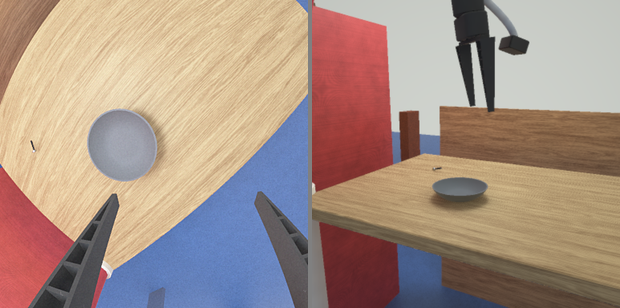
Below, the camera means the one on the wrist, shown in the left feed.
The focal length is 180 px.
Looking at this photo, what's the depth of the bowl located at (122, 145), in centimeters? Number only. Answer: 34.1
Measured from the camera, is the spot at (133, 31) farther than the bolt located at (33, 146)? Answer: No
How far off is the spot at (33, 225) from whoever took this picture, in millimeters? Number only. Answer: 526
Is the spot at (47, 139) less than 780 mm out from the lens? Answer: Yes
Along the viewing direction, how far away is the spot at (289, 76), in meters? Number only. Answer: 0.258
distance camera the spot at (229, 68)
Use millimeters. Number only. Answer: 278
